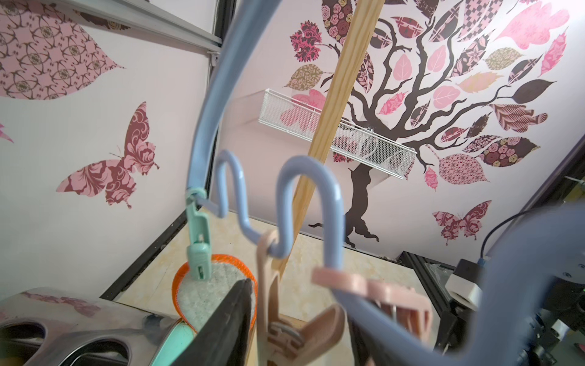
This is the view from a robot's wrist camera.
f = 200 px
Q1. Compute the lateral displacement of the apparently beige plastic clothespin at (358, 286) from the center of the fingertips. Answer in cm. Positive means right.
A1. 2.0

